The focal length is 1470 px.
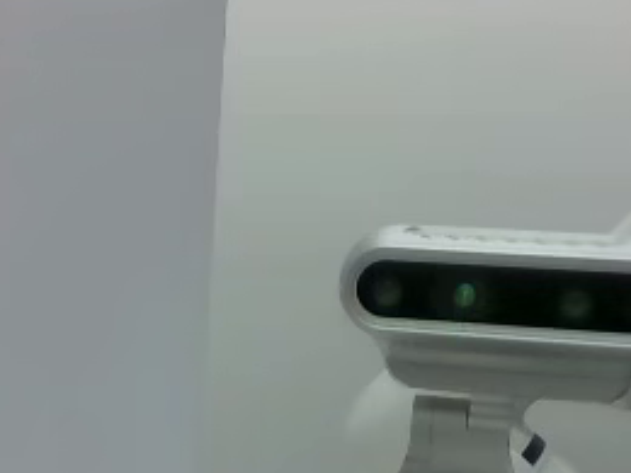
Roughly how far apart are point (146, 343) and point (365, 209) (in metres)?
1.288

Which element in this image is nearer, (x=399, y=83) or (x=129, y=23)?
(x=129, y=23)

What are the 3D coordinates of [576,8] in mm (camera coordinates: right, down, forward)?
(357, -313, 2151)

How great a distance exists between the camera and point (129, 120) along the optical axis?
2.891 ft

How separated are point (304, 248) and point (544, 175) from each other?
1.148 feet

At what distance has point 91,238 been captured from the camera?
881 millimetres

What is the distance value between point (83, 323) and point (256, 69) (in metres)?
1.299

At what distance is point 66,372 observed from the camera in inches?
34.62

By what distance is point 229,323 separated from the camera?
2153 millimetres

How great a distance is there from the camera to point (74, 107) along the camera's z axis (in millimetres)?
881

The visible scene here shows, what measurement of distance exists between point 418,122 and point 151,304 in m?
1.307

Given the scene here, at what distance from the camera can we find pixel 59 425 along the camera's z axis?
2.884ft

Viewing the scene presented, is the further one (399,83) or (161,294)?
(399,83)

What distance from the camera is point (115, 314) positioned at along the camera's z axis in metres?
0.880

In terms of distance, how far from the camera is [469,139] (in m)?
2.150

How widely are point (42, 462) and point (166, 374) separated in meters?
0.093

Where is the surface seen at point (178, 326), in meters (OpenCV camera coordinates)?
(-0.081, 0.053, 0.879)

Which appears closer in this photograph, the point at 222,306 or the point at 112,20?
the point at 112,20

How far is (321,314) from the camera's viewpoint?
2.153 metres

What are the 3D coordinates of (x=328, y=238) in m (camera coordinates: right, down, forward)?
(0.019, 0.004, 2.152)

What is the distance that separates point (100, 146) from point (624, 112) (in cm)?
139.3
